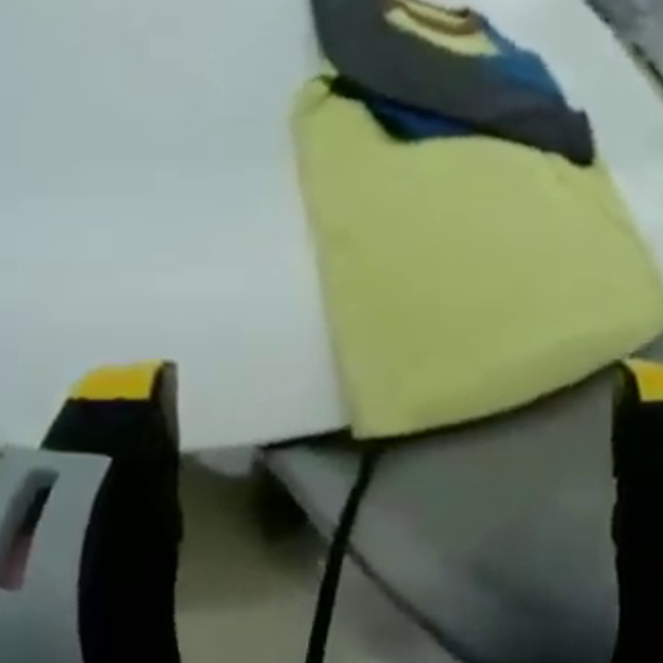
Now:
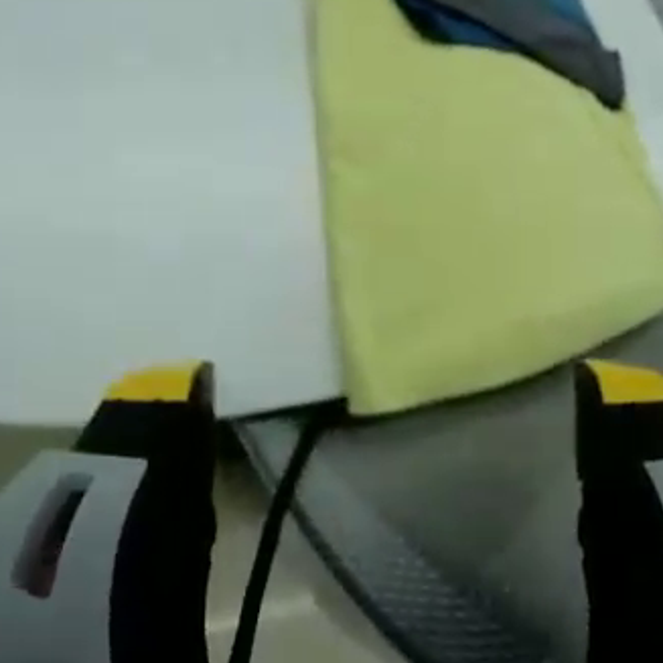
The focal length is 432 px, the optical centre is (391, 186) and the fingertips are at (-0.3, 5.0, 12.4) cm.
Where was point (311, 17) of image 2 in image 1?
[300, 138]
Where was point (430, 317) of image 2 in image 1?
[419, 363]
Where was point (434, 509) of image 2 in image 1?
[444, 519]
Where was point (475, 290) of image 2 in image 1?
[457, 340]
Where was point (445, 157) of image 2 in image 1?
[422, 238]
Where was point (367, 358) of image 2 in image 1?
[366, 396]
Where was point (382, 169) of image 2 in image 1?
[370, 255]
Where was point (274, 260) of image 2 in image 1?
[283, 328]
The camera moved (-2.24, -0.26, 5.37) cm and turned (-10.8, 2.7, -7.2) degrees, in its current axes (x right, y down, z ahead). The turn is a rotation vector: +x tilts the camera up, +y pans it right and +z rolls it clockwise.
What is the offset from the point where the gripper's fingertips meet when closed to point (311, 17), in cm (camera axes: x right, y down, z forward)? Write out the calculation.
Match in image 1: (300, 138)
Lens distortion: too large to triangulate
Estimated depth ≈ 21.0 cm
Right of the camera ≈ -4.2 cm
Down from the camera ≈ -8.8 cm
Offset = (right, down, depth) − fingertips = (-4.2, -8.8, 21.0) − (-0.3, 5.0, 12.4) = (-3.9, -13.8, 8.6) cm
Would closing now pinch that exact spot? no
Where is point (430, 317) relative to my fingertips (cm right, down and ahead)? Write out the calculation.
Match in image 1: (419, 363)
Lens distortion: small
Corrected for the turn = (419, 363) rotated by (10.8, -2.7, 7.2) degrees = (381, 275)
Shift in x = 381 − 430 = -49 px
Pixels from centre = 381 − 391 = -10 px
Depth = (focal length × move right − pixels from centre × move ahead) ÷ shift = (432 × (-2.24) − (-10) × 5.37) ÷ (-49) = (-967.68 − (-53.7)) ÷ (-49) = -913.98 ÷ (-49) = 18.7 cm
Right of the camera ≈ 1.8 cm
Down from the camera ≈ 5.9 cm
Offset = (right, down, depth) − fingertips = (1.8, 5.9, 18.7) − (-0.3, 5.0, 12.4) = (2.1, 0.9, 6.3) cm
Would closing now pinch that exact spot? no
